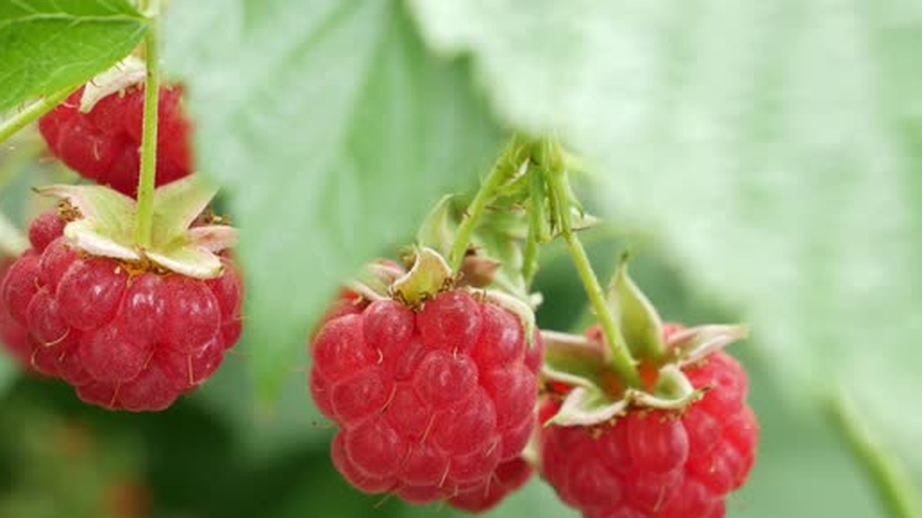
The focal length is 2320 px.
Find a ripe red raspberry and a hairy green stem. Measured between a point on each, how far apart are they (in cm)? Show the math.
Ripe red raspberry: pixel (120, 322), depth: about 19.6 cm
Hairy green stem: pixel (581, 258), depth: about 19.8 cm
Difference across the image: about 3.9 cm
Depth difference = 19.8 - 19.6 = 0.2 cm
Distance = sqrt(difference across the image^2 + depth difference^2) = sqrt(3.9^2 + 0.2^2) = 3.9 cm
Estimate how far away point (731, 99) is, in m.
0.160
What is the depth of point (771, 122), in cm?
15.7
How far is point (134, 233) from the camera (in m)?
0.196
